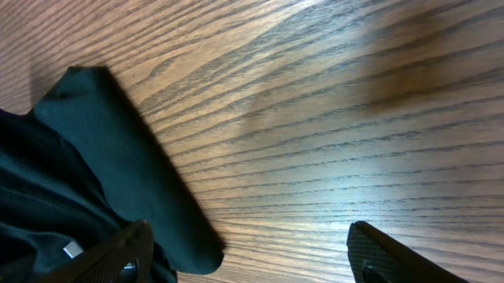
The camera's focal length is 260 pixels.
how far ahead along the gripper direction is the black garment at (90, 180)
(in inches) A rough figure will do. 3 in
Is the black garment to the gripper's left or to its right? Left
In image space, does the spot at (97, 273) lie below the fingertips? Yes
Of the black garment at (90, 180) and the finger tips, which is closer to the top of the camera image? The black garment at (90, 180)
